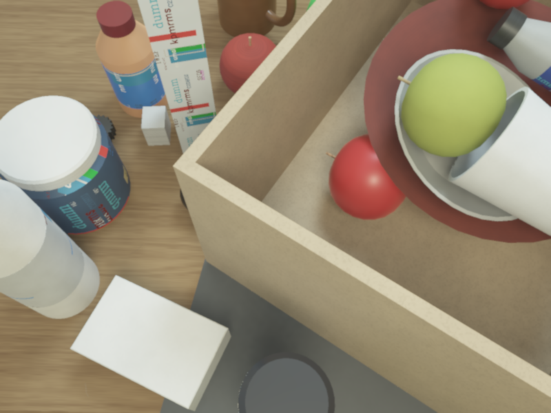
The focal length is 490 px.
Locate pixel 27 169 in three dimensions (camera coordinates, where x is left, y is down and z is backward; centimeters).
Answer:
(18.5, -2.7, -36.3)

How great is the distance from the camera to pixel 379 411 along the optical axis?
38.5 cm

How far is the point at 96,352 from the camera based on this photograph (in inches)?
14.42

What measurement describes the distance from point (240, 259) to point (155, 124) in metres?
0.18

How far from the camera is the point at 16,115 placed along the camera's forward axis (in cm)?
38.3

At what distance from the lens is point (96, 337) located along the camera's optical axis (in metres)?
0.37

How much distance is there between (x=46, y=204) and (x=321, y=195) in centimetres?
23.8

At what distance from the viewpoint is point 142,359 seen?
1.196ft

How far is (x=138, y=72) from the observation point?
444 millimetres

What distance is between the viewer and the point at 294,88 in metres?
0.37

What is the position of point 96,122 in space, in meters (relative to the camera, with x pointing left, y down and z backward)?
(0.148, -0.070, -0.403)

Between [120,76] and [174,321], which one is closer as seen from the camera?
[174,321]

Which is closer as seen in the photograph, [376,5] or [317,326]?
[317,326]

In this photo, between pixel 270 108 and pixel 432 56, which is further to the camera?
pixel 432 56

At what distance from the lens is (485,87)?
12.28 inches

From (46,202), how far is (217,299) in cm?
15.9

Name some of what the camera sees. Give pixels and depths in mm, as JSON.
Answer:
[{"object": "jar", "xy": [64, 163], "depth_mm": 366}, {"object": "box", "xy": [153, 342], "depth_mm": 370}, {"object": "block", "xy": [156, 125], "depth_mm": 463}, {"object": "bottle", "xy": [128, 59], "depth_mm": 430}]

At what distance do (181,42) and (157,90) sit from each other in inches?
5.59
